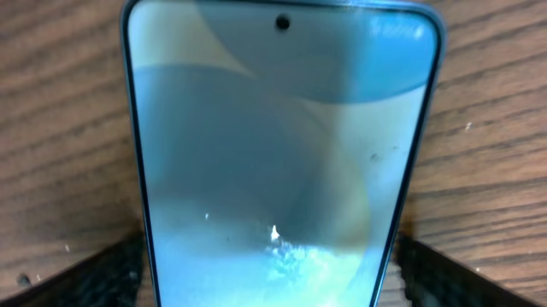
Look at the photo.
(1) In the wrist camera's image, what's the vertical gap between the phone and the gripper's pointing direction (centimetres)?
Solution: up 5.8 cm
(2) Q: lateral offset of the phone from the end effector's fingertips. Report lengths in centimetres.
Solution: right 0.2 cm
(3) How far does the phone lie from the point of view of this shot (centimetres)?
Solution: 6.4 cm
